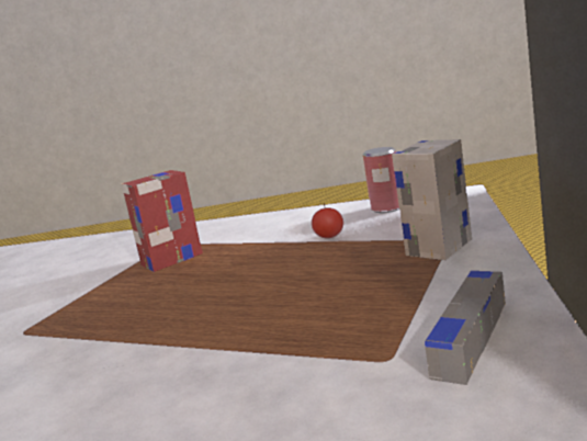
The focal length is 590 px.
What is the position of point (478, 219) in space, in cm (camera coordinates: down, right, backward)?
(-0.2, 32.6, -104.0)

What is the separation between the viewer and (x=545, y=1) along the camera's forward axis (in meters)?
0.99

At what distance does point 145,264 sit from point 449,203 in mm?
558

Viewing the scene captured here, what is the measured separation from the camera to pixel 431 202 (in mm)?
871

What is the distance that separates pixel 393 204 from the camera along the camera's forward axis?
1.17 meters

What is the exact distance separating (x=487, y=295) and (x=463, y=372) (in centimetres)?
11.4

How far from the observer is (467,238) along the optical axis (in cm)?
93.9

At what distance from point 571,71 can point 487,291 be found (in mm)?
452

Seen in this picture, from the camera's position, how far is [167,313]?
2.895 feet

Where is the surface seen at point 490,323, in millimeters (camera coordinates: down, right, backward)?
(114, 220, -668)

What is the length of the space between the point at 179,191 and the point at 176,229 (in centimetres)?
7.0

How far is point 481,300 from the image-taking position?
65.8 cm

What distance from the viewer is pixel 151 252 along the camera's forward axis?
1061 mm

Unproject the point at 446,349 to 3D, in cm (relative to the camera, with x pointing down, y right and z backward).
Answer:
(12.5, 14.9, -58.7)

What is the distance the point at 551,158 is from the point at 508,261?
14.40 inches

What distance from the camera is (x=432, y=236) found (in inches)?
35.02

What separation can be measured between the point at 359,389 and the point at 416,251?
0.35 m

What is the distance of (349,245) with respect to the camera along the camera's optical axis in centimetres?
102.7
